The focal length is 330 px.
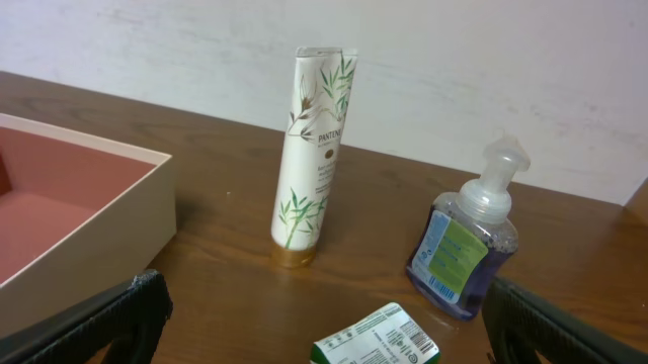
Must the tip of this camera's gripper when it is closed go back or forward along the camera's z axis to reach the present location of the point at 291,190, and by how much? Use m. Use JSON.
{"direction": "forward", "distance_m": 0.190}

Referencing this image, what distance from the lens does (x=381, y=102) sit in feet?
1.873

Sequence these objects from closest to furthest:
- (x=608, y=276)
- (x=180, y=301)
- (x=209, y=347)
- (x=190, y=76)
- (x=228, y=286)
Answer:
(x=209, y=347), (x=180, y=301), (x=228, y=286), (x=608, y=276), (x=190, y=76)

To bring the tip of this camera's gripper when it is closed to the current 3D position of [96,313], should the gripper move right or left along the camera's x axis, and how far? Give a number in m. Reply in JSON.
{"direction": "left", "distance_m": 0.047}

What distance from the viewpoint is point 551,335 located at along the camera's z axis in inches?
2.64

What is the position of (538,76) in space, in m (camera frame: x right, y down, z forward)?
(0.346, -0.166, 0.518)

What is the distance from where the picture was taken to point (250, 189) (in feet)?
1.452

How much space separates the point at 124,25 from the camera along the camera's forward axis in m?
0.559

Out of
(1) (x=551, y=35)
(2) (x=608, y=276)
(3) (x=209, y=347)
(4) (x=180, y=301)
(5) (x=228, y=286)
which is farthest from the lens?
(1) (x=551, y=35)

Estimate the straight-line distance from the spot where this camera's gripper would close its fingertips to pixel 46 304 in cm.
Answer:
19.4

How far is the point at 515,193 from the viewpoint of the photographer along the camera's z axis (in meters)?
0.582

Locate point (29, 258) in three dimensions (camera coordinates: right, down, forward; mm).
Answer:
(-255, 68, 286)

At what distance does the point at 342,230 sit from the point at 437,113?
299 millimetres

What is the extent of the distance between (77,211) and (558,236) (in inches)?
24.82

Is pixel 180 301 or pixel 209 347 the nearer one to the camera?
pixel 209 347

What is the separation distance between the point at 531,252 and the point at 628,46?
345 mm

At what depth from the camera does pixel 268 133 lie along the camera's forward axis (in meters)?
0.603

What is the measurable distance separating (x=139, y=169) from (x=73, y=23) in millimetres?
454

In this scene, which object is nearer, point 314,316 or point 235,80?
point 314,316

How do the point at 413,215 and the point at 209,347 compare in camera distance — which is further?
the point at 413,215

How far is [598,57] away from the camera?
0.493 metres

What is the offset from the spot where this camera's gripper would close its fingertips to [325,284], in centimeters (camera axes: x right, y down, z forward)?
(0.5, 6.8, 23.0)

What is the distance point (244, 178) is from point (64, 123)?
301mm

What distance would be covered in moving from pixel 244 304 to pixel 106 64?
55.4cm

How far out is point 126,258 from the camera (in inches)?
10.45

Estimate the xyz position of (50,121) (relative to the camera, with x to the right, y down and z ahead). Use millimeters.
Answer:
(-414, -90, 497)

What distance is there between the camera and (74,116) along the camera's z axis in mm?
524
